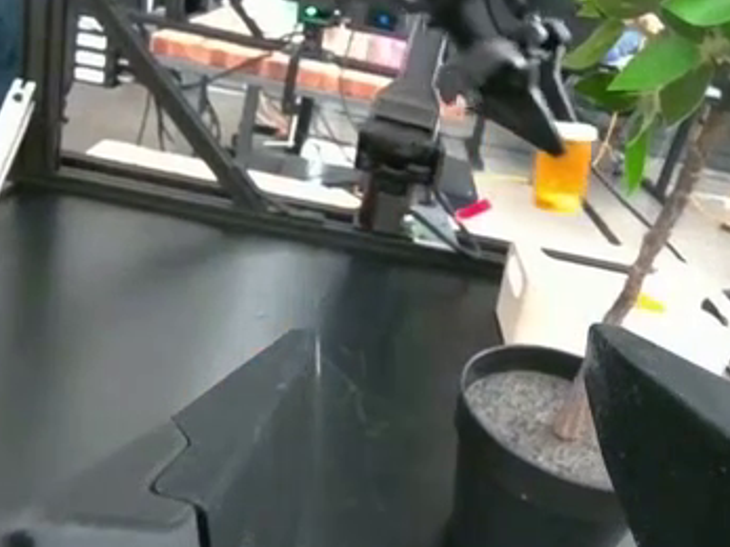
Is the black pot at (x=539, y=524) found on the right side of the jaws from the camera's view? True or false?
True
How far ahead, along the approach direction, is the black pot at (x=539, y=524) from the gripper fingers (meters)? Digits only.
0.160
